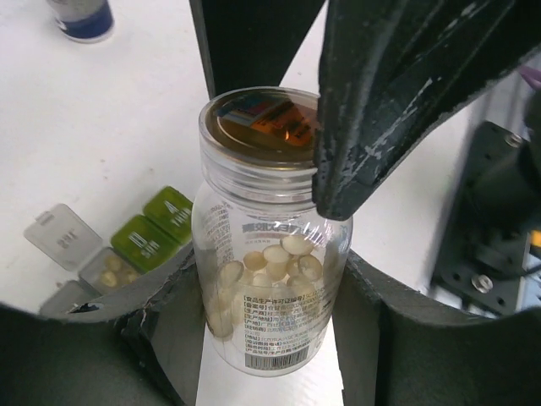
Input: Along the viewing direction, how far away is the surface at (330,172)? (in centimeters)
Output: 7 centimetres
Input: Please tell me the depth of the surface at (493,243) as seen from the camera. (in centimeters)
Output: 28 centimetres
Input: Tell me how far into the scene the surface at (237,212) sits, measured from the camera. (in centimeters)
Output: 8 centimetres
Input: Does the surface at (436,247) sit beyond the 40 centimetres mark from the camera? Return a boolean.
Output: False
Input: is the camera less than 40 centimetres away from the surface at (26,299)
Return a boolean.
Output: True
